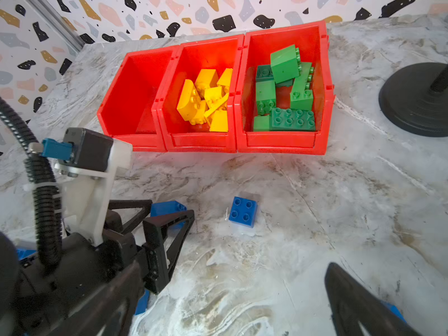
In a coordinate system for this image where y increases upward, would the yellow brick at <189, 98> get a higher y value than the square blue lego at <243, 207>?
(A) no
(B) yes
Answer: (B) yes
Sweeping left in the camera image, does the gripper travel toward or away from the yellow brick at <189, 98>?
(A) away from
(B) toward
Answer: (B) toward
